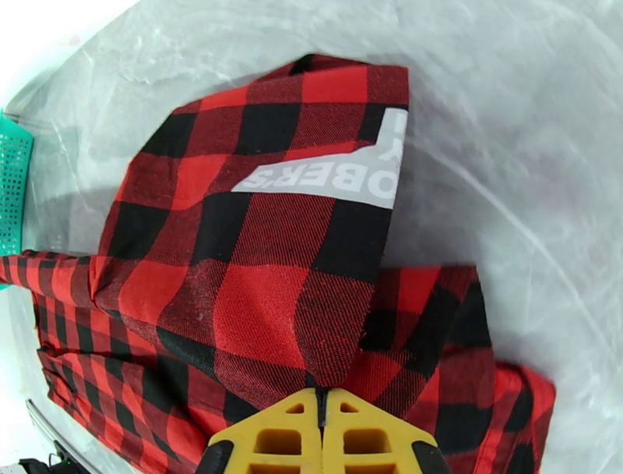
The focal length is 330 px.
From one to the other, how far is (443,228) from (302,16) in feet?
0.624

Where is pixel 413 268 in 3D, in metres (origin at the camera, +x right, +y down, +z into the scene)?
(0.052, 0.016, 0.181)

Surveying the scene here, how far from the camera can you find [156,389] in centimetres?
23.3

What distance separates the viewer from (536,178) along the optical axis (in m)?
0.160

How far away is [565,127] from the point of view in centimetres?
15.1

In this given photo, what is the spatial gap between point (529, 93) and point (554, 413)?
0.691ft

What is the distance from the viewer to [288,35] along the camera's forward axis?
0.215 m

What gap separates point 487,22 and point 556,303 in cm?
19.2

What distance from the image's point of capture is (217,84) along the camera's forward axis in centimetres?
23.6

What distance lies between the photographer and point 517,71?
16.1 centimetres

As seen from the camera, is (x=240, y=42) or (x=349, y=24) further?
(x=240, y=42)

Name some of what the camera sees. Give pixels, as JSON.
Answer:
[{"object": "plaid", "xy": [257, 281]}]

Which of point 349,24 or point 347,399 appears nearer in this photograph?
point 347,399

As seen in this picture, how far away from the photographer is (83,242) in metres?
0.301

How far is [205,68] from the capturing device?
241mm

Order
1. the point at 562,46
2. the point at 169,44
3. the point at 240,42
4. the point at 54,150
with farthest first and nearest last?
1. the point at 54,150
2. the point at 169,44
3. the point at 240,42
4. the point at 562,46

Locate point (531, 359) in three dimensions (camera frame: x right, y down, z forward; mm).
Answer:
(130, 73, 159)

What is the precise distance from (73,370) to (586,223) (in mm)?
548
